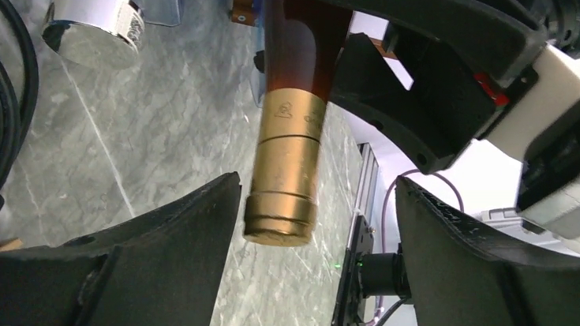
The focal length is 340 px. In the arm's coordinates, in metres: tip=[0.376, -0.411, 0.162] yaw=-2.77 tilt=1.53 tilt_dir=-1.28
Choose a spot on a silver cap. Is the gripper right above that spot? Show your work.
Silver cap: pixel (93, 28)
Spot straight below the gripper: (105, 228)
Gap right in the image ~ -0.082 m
Gap up in the image ~ 0.040 m
Image right, in the arm's axes = (cos(yaw), sin(yaw)) = (cos(-2.77), sin(-2.77)) = (-0.932, -0.363)
Image up, in the arm's axes = (-sin(yaw), cos(yaw)) = (0.363, -0.932)
Move = gap right * image right + gap up * image up = -0.082 * (-0.932, -0.363) + 0.040 * (0.363, -0.932) = (0.091, -0.008) m
Goal = tip + move = (0.376, -0.411) + (0.091, -0.008) = (0.467, -0.419) m
Distance to move = sqrt(0.091**2 + (-0.008)**2) = 0.091 m
Lined up (within 0.02 m)? 0.091 >= 0.02, so no
